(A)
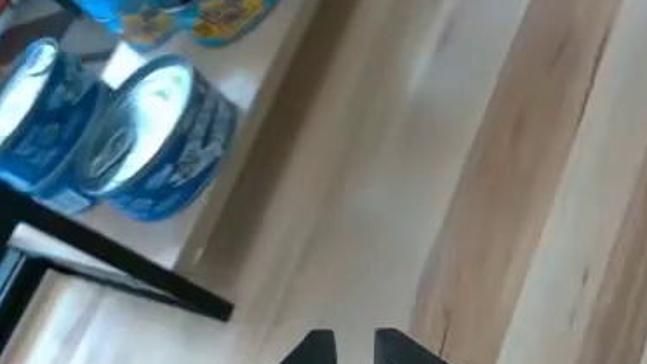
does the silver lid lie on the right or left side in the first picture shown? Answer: left
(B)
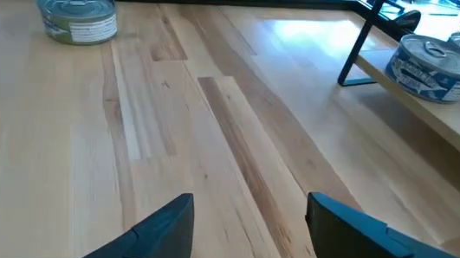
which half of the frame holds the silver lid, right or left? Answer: right
